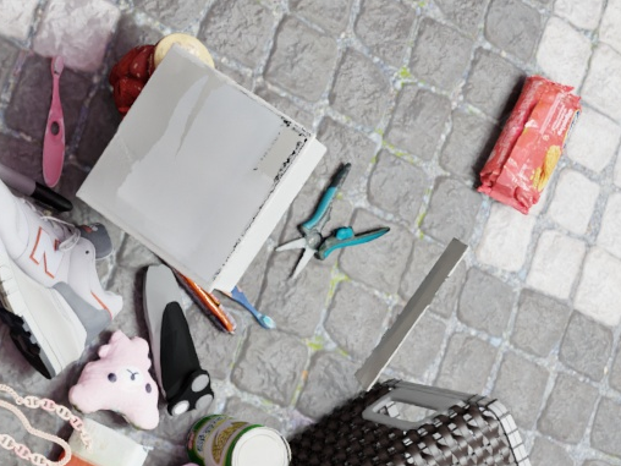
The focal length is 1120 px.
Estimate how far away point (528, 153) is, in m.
1.303
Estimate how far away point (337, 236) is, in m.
1.254
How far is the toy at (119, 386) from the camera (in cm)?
114.6
